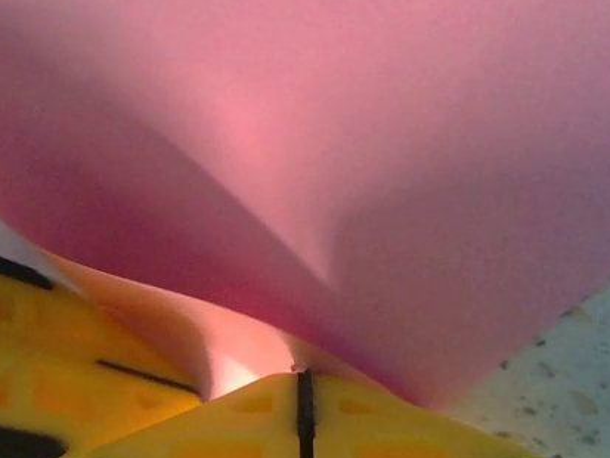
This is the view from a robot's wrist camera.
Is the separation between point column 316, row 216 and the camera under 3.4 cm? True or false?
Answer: false
